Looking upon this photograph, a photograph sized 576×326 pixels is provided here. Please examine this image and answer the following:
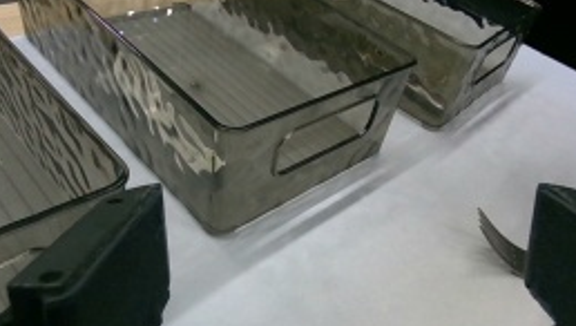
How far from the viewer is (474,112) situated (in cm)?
41.8

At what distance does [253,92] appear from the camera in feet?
1.249

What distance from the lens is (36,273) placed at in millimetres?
68

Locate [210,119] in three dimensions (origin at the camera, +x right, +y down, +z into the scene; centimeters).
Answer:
(-3.5, -2.0, 22.4)

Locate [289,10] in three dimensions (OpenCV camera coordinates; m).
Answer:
(0.001, -0.118, 0.377)

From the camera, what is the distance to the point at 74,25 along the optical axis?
0.304m

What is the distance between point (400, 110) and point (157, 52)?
0.204 m

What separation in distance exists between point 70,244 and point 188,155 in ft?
0.580

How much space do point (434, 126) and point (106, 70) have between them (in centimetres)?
24.4

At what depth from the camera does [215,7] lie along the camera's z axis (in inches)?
17.69

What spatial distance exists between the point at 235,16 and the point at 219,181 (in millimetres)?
234

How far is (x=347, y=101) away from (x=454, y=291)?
0.402 ft

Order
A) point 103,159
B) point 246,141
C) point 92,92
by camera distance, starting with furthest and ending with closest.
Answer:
point 92,92, point 246,141, point 103,159

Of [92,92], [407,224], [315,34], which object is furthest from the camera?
[315,34]

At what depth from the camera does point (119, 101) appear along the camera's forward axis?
0.295 m

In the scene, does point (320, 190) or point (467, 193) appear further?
point (467, 193)

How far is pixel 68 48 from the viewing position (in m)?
0.328

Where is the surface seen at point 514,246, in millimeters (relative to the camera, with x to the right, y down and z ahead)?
(137, 51, 284)

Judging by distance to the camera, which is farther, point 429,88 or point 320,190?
point 429,88

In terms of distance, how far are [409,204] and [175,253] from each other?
15.3cm

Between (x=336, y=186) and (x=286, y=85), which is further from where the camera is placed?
(x=286, y=85)

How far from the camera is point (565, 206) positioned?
7.9 cm

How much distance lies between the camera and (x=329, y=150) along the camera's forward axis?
0.296 m
